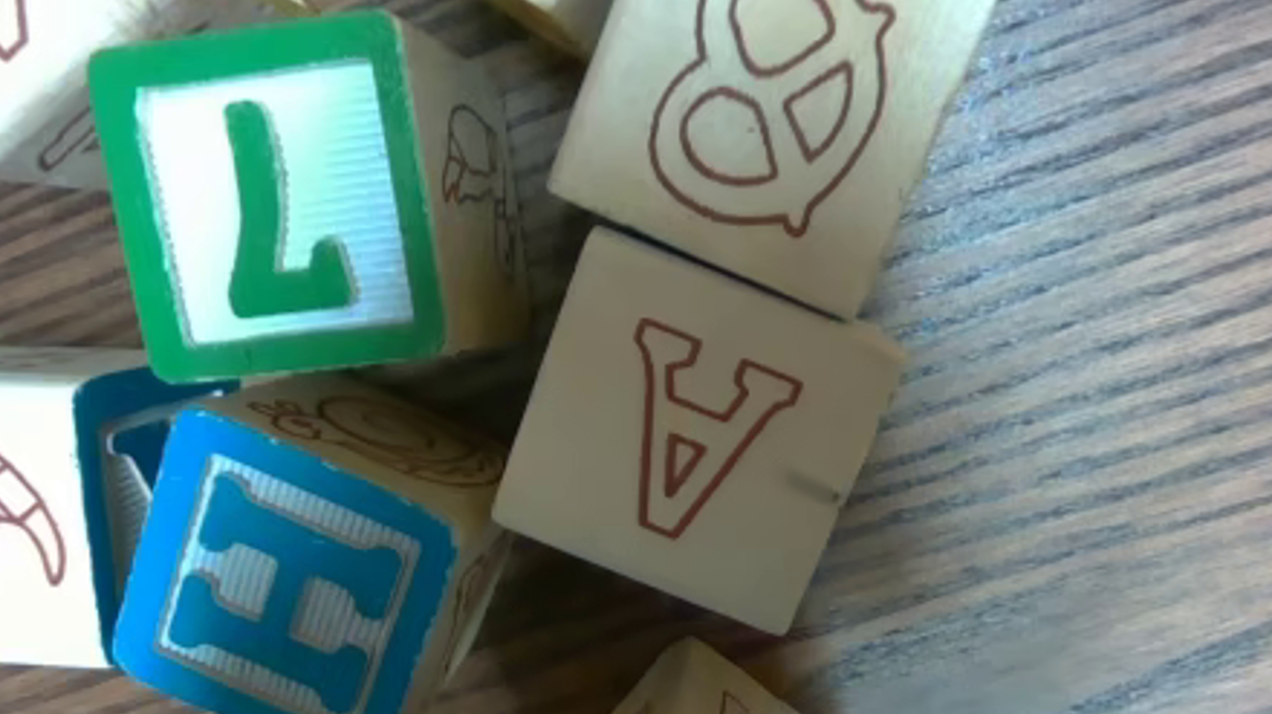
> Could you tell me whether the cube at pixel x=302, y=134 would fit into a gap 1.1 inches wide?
No.
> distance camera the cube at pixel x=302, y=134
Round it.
~0.08 metres.
